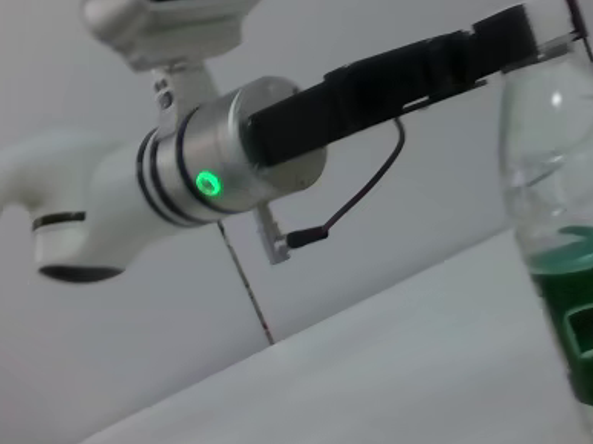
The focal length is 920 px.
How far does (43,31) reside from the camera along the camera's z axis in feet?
2.687

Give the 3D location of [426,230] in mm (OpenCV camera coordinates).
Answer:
(128, 9, 909)

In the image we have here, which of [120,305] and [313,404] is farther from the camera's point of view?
[120,305]

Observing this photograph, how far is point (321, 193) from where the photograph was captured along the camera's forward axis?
888 mm

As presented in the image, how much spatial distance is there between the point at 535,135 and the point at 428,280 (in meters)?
0.516

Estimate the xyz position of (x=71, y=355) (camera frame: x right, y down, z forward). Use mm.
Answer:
(-202, 120, 859)

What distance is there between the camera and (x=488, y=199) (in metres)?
0.915

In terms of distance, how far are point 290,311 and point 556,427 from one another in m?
0.422

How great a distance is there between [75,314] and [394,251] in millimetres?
303

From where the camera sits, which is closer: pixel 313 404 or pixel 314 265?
pixel 313 404

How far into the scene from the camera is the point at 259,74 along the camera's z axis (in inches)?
33.78

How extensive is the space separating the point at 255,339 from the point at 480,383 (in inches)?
13.12

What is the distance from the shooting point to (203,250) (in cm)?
87.7

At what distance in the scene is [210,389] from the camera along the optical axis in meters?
0.829

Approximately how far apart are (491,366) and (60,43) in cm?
46.6

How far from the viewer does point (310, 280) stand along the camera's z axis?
900 millimetres

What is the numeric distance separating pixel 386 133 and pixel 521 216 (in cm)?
52.3

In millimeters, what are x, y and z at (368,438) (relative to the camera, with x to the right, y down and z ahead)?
(46, 138, 597)

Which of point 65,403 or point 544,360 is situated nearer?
point 544,360

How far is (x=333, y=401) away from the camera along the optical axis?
0.683m

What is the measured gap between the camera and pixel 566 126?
357 mm
